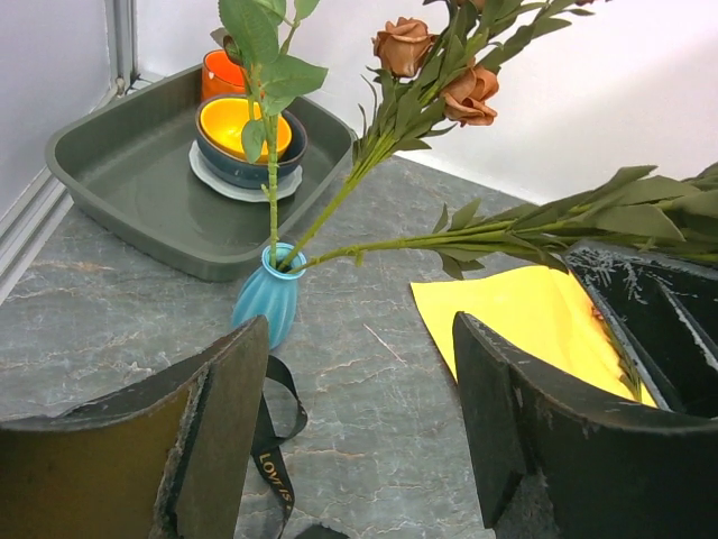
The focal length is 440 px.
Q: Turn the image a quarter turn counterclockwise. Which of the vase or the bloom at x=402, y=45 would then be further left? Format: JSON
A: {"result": "the bloom"}
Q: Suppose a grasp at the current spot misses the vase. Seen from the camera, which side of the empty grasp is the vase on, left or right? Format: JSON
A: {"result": "left"}
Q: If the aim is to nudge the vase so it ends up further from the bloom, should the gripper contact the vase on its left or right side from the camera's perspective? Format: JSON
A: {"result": "right"}
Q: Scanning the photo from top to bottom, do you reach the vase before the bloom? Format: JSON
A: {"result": "no"}
